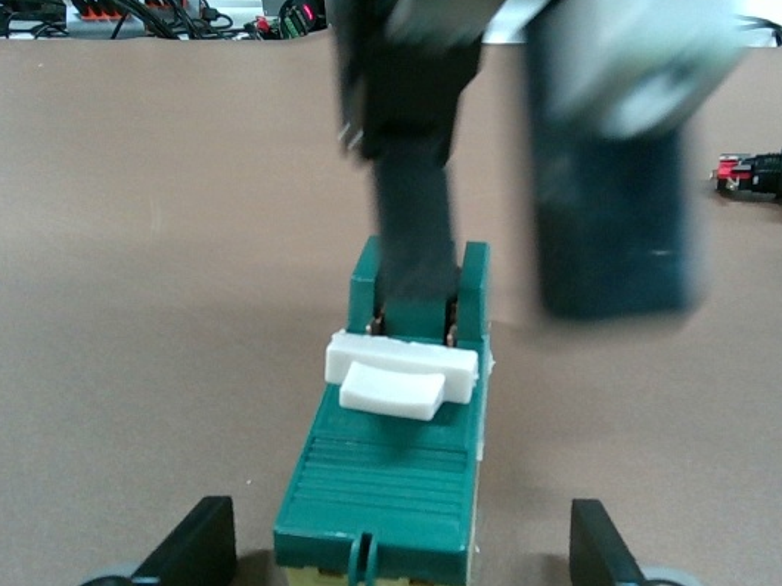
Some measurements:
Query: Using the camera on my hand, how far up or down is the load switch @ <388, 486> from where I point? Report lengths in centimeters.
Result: I'd say 2.5 centimetres up.
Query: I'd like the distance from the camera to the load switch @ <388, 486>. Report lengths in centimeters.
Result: I'd estimate 13.3 centimetres.
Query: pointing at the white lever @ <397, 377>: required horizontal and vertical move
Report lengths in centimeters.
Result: 0.0 centimetres to the left and 4.7 centimetres up, then it's aligned.
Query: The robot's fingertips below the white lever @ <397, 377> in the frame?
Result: Yes.
